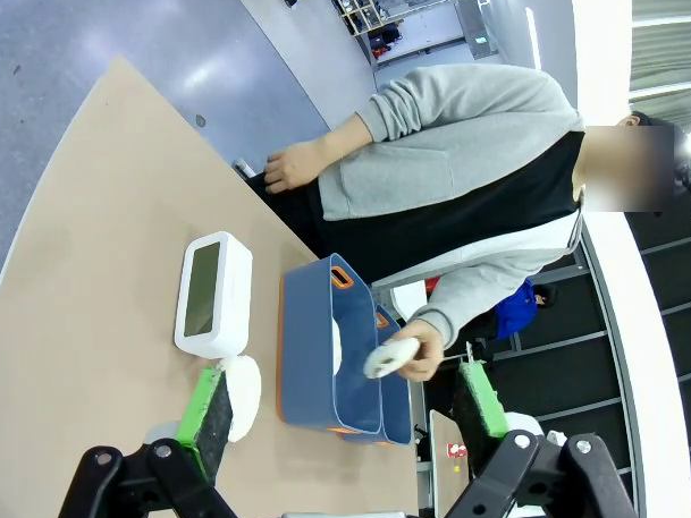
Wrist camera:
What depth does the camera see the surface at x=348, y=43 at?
~483 cm
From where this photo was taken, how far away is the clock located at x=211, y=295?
~42 cm
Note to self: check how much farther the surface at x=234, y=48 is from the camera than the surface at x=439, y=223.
~158 cm
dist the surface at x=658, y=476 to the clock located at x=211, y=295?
~476 cm
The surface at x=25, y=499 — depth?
~21 cm
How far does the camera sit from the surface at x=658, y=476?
~293 cm
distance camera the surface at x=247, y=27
~260 cm
